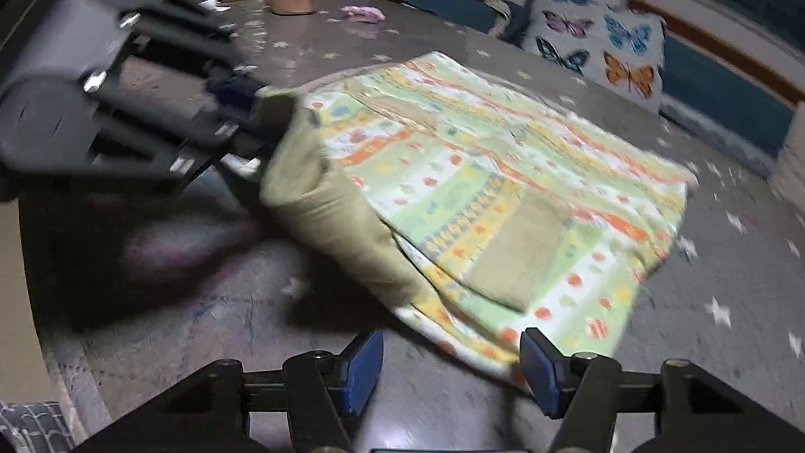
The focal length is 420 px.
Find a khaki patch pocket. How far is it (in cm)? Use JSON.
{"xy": [519, 256], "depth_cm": 22.9}
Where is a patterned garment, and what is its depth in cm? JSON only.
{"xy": [496, 183], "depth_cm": 28.0}
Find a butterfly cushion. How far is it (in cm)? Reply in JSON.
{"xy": [597, 48], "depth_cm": 146.9}
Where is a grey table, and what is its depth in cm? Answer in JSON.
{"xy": [761, 296], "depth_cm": 26.9}
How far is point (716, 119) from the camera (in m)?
1.492
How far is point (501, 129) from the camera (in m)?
0.372
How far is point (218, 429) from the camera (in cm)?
5.7
